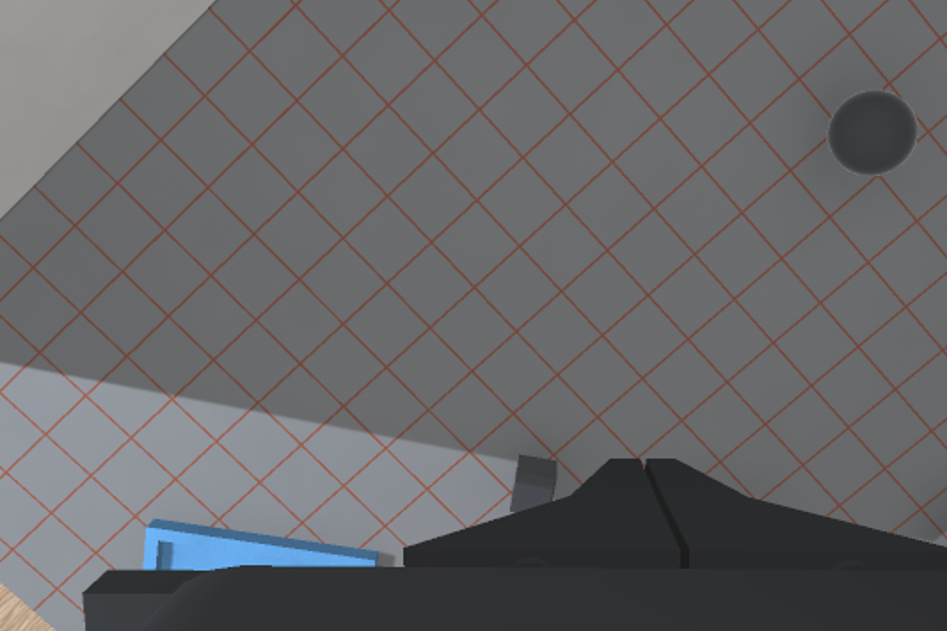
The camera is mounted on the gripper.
> Which way is the ball from the fingertips, left or right, and how far?
[A] right by 0.131 m [B] left by 0.131 m
[A]
> Is the block at a distance of less than 0.1 m from the tips of the gripper fingers?
[A] Yes [B] No
[B]
> How far does the camera sit from the ball?
[A] 0.397 m [B] 0.225 m
[A]
> Break down the path from the hand to the point at (146,226) into its three gripper-frame parts.
[A] right by 0.240 m, up by 0.014 m, forward by 0.298 m [B] left by 0.240 m, up by 0.014 m, forward by 0.298 m
[B]
> In 3D, how far are the fingertips from the point at (619,118)?
[A] 0.584 m [B] 0.309 m [C] 2.077 m [D] 1.101 m
[B]
